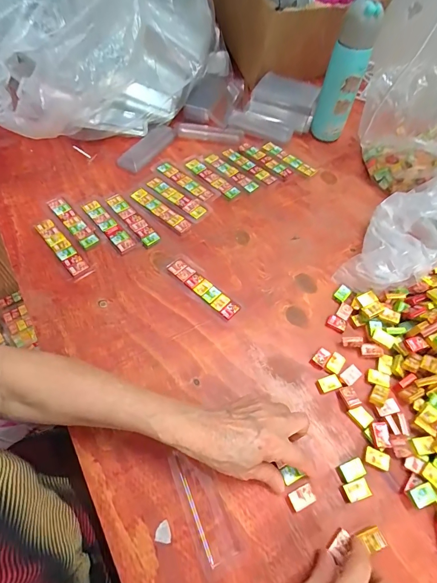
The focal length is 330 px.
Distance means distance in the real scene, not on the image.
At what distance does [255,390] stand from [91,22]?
52.8 centimetres

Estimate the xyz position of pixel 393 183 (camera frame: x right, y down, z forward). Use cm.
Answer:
(31.8, -19.6, 59.6)

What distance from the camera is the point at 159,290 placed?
18.44 inches

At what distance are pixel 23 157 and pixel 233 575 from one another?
708mm

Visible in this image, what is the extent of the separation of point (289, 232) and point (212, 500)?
0.388 meters

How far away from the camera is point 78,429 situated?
13.97 inches

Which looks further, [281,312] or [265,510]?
[281,312]

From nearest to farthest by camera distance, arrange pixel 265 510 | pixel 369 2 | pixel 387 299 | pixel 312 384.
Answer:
pixel 265 510
pixel 312 384
pixel 387 299
pixel 369 2

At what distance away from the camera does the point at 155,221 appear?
20.58 inches

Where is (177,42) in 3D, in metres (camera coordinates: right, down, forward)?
(-0.077, -0.469, 0.618)

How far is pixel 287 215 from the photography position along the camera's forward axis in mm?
554

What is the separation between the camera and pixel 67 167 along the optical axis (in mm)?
593

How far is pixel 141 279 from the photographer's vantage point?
1.553ft

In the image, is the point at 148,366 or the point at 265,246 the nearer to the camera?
the point at 148,366

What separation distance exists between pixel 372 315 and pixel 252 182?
1.018ft

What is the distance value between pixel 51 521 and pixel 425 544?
1.150 ft

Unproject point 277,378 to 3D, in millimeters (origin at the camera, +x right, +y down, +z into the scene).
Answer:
(73, 108, 408)

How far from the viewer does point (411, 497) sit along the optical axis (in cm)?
33.9

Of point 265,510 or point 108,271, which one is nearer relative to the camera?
point 265,510

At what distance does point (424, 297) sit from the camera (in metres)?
0.447

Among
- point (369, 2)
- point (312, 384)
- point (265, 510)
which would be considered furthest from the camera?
point (369, 2)

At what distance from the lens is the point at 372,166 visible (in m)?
0.620

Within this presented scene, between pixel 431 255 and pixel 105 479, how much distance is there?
50.3 centimetres
